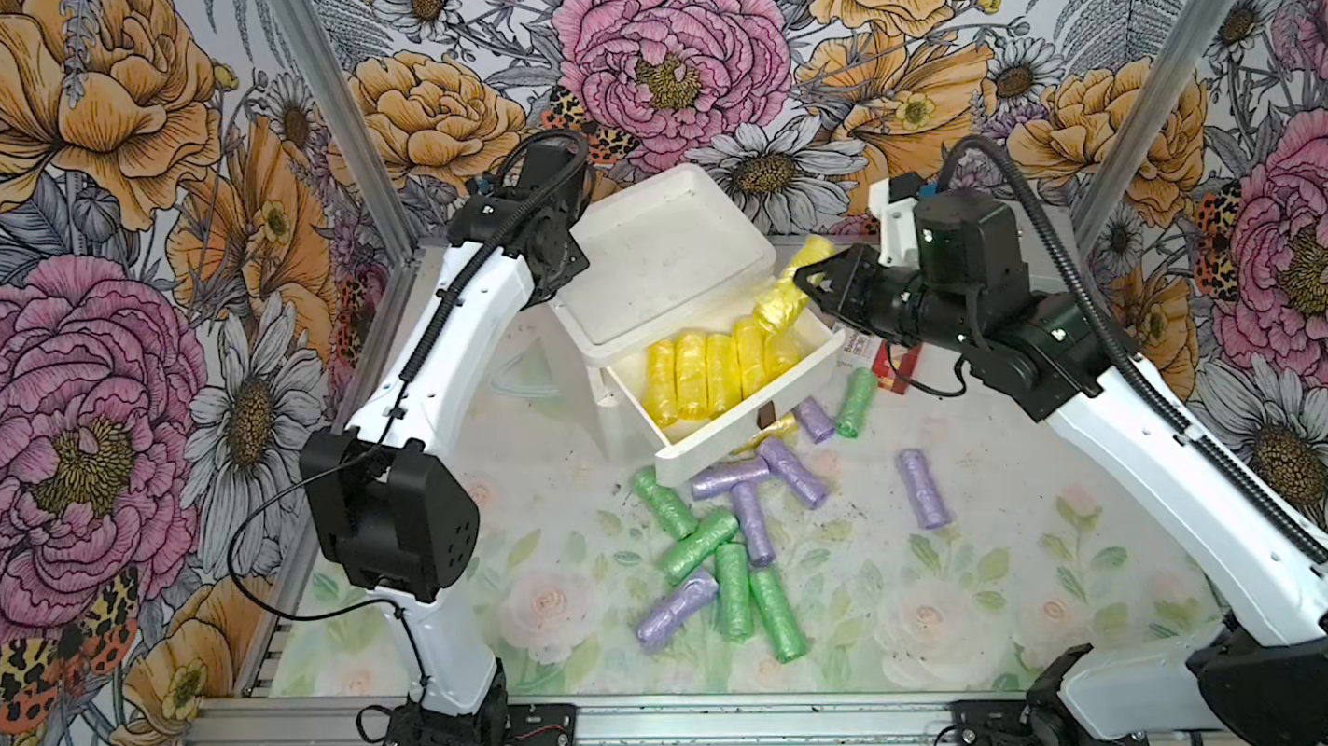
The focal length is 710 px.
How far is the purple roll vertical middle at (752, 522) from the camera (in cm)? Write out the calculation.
Endpoints: (739, 481), (766, 564)
Physical size: about 10.9 cm
Size in pixels = sqrt((766 - 739)^2 + (564 - 481)^2) = 87 px
Distance from the camera = focal length * physical size / size in pixels = 710 * 10.9 / 87 = 89.0 cm
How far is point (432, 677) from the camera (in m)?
0.60
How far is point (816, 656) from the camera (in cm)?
81.8
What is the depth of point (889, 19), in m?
0.97
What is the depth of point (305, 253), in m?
0.98
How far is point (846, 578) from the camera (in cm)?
87.1
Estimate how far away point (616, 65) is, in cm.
102.0
